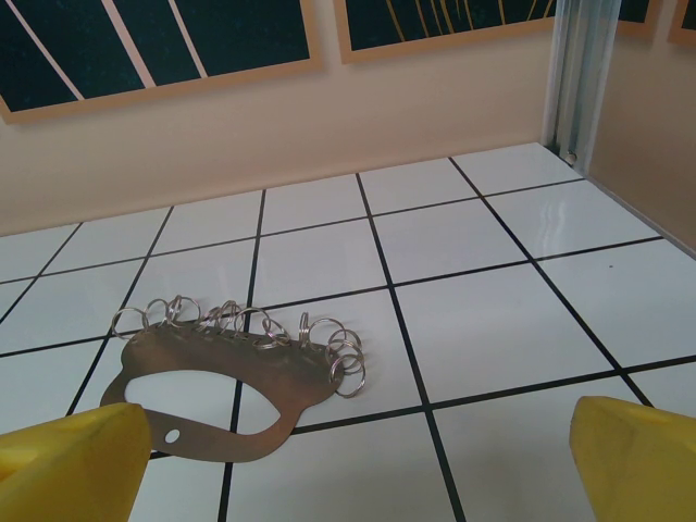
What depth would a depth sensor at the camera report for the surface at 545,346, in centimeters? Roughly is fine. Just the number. 23
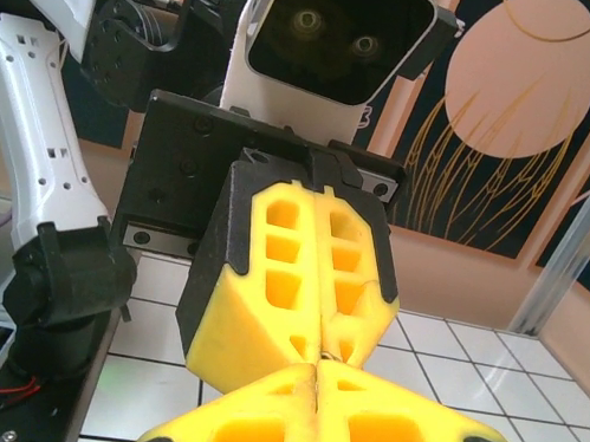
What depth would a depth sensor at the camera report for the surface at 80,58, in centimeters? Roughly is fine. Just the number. 28
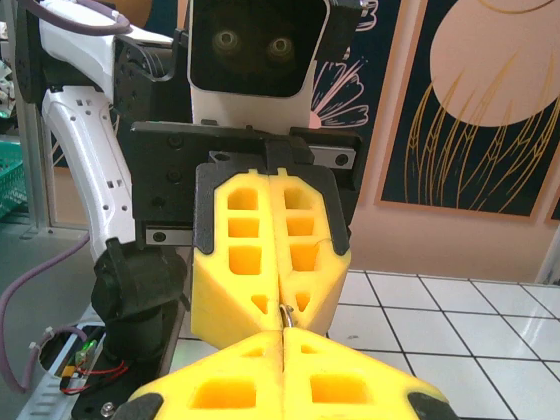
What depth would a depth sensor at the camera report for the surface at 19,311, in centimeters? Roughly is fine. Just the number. 50
